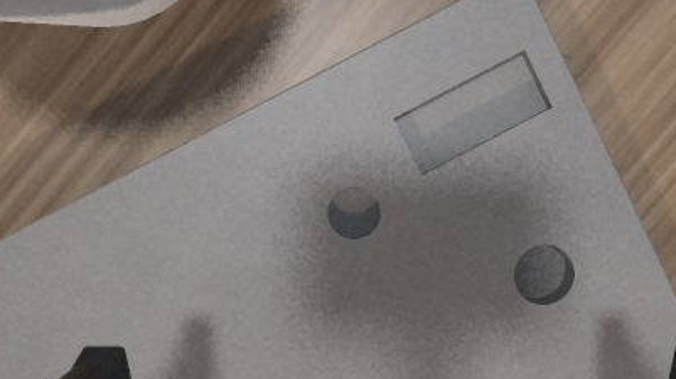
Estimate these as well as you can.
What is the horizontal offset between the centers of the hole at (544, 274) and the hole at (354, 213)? ~4.9 cm.
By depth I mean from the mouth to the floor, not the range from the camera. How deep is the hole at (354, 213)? ~0.3 cm.
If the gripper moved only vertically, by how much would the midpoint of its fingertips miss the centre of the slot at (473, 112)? ~5.1 cm.
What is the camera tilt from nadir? ~4 deg.
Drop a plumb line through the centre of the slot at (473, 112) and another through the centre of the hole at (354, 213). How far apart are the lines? ~3.7 cm.
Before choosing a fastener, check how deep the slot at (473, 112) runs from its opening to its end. ~0.5 cm.
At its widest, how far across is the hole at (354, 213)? ~1.3 cm.
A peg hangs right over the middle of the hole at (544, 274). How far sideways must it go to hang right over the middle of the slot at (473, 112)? ~4.4 cm.
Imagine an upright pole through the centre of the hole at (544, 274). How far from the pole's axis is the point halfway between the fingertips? ~3.9 cm.
